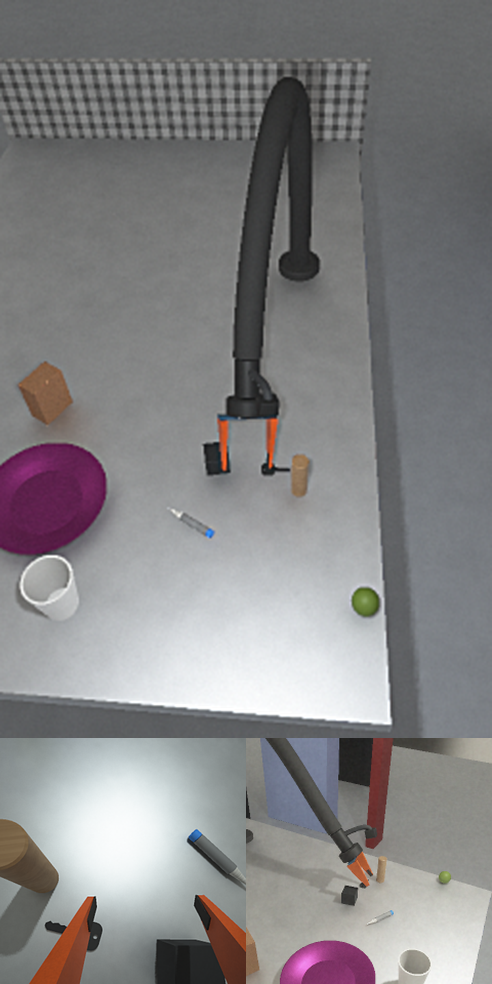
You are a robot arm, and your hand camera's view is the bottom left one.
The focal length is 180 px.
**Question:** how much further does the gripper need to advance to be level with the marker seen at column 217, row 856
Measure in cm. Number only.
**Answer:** 7.7

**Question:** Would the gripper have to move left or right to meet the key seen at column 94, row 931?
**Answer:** left

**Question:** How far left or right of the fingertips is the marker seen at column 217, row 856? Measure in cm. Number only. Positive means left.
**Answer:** -8.4

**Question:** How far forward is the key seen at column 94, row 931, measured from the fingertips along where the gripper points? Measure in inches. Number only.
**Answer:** 0.7

